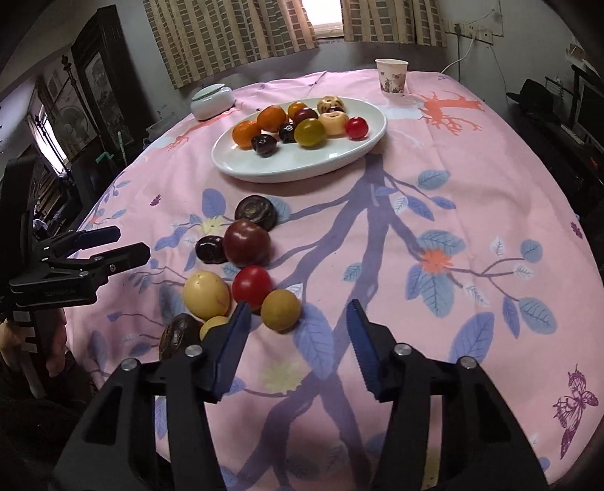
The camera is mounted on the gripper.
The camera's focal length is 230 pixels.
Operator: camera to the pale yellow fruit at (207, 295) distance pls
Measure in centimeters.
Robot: 16.0 centimeters, roughly.
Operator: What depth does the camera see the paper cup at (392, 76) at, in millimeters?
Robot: 360 millimeters from the camera.
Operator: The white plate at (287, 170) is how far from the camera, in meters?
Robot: Roughly 0.223 meters from the viewpoint.
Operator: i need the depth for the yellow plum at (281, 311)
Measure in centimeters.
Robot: I'd estimate 14.6 centimeters.
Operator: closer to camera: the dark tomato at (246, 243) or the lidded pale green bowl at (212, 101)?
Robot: The nearer one is the dark tomato.
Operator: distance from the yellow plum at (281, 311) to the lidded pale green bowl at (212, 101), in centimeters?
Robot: My estimate is 64.4 centimeters.
